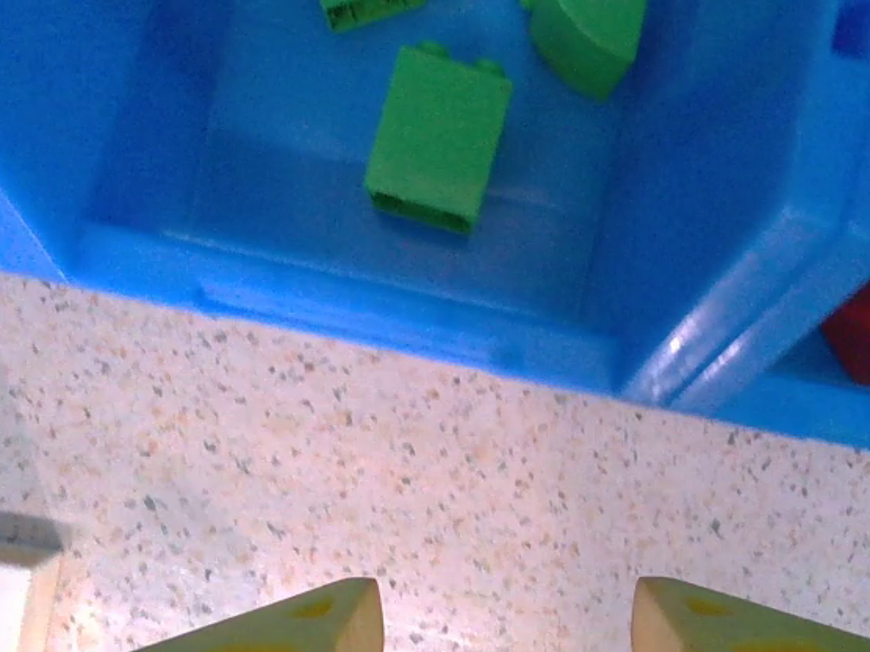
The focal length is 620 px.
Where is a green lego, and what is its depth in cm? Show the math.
Position in the image: (445, 105)
Edge pixels: (415, 219), (458, 63)
Apparent size = √((458 − 415)² + (219 − 63)²) = 162 px
Physical size ≈ 4.4 cm
Distance = focal length × physical size ÷ apparent size = 620 × 4.4 ÷ 162 = 16.8 cm
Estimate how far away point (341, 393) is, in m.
0.199
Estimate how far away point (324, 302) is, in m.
0.143
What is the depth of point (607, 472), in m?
0.210
